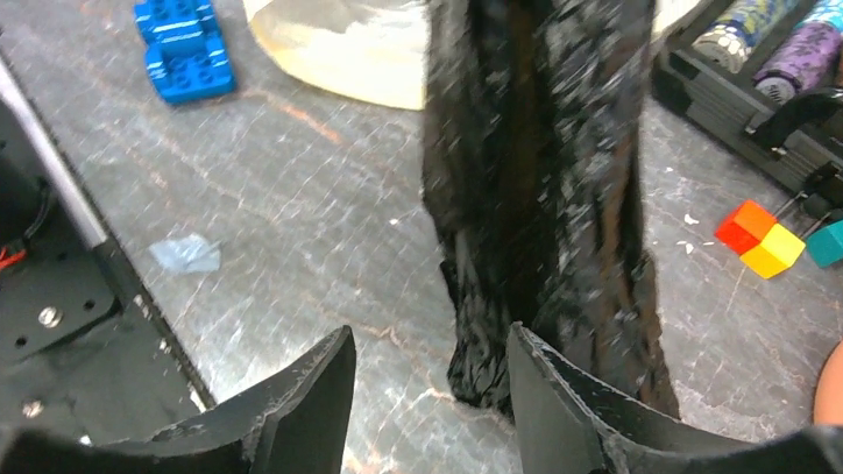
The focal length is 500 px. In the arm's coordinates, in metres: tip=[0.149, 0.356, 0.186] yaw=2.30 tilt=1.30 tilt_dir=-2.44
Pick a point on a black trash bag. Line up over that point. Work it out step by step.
Black trash bag: at (536, 61)
Where the gripper would land: (407, 422)
Error right in the picture ≈ 0.017 m
Error up in the picture ≈ 0.045 m
Picture right, in the arm's axes = (cos(yaw), sin(yaw)) = (cos(2.30), sin(2.30)) = (-0.666, 0.746)
Picture up, in the arm's axes = (-sin(yaw), cos(yaw)) = (-0.746, -0.666)
Move = error right × picture right + error up × picture up = 0.017 × (-0.666, 0.746) + 0.045 × (-0.746, -0.666) = (-0.045, -0.017) m
Goal = tip + move = (0.149, 0.356) + (-0.045, -0.017) = (0.104, 0.339) m
Distance to move = √((-0.045)² + (-0.017)²) = 0.048 m
Lined up already (within 0.02 m)? 0.048 ≥ 0.02, so no
